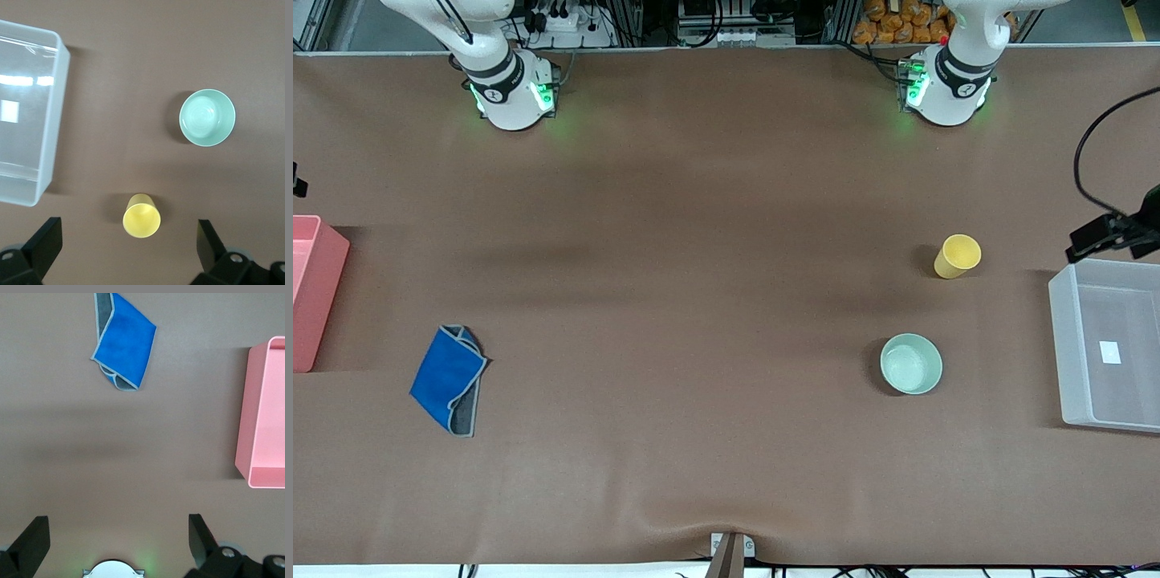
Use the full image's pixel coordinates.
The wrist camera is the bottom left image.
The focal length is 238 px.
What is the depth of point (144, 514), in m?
0.663
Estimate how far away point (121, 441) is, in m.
0.611
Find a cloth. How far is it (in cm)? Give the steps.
Position in the image: (122, 338)
Edges: (121, 389), (125, 299)
Size in pixels = √((125 - 121)² + (389 - 299)²) = 90 px
Actual size ≈ 20.1 cm
Distance = focal length · actual size / size in pixels = 238 · 20.1 / 90 = 53.2 cm
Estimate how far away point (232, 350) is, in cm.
55.1
